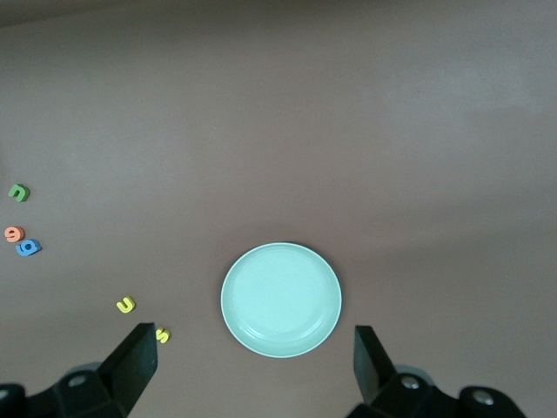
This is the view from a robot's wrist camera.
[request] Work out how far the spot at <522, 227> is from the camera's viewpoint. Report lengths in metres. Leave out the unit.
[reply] 0.556
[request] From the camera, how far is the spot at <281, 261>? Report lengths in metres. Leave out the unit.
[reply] 0.563
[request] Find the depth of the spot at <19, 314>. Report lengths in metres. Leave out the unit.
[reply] 0.582
